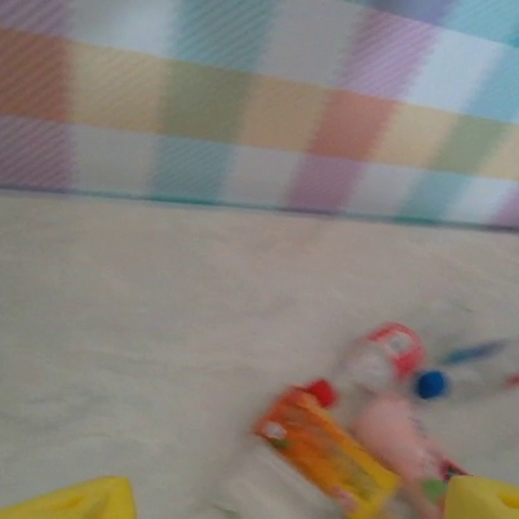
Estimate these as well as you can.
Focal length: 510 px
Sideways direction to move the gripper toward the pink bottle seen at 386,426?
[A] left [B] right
[B] right
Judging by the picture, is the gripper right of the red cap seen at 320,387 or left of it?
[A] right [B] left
[B] left
